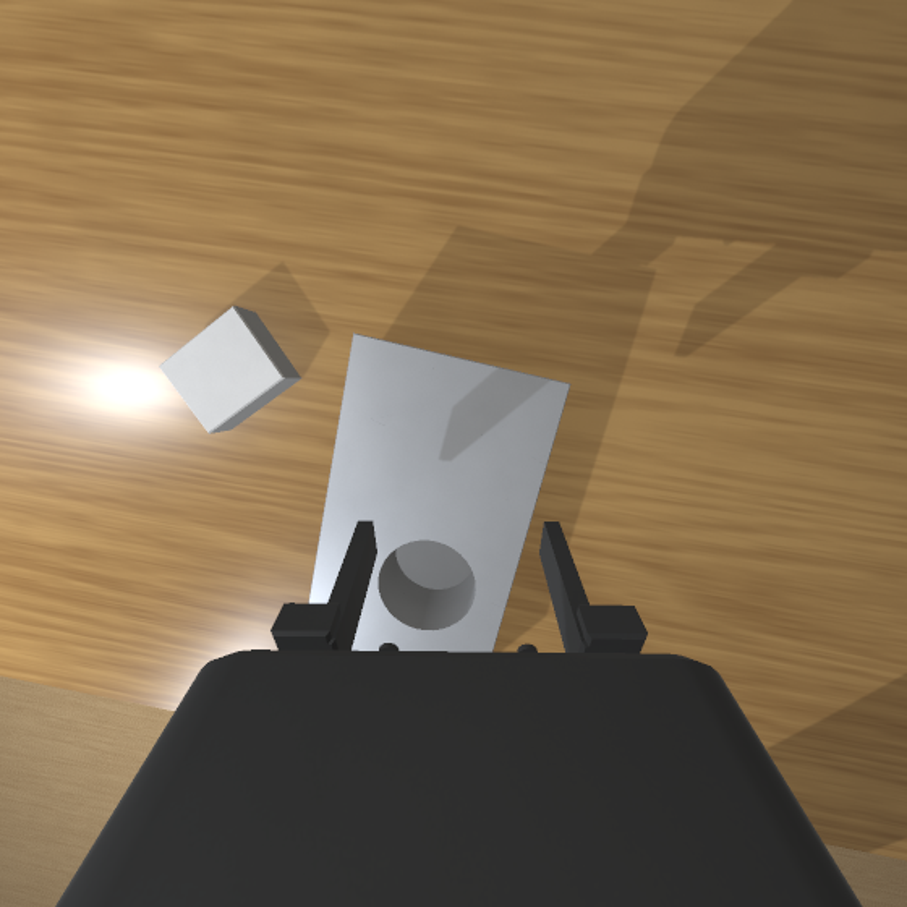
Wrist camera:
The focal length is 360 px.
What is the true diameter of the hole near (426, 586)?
approximately 0.048 meters
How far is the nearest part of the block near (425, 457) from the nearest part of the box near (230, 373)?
approximately 0.040 meters
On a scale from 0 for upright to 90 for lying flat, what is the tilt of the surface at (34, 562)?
approximately 90 degrees
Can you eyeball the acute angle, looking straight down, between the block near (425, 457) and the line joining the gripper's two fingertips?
approximately 77 degrees
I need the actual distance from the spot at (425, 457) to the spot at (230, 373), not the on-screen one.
approximately 0.113 meters
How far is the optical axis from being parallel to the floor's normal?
approximately 12 degrees
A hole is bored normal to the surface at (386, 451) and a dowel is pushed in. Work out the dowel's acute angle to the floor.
approximately 90 degrees
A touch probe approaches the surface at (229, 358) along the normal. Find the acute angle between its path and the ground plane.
approximately 90 degrees
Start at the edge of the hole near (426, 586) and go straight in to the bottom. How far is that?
approximately 0.037 meters
